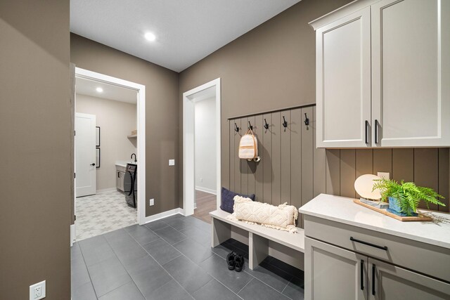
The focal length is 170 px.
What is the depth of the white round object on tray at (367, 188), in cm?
137.0
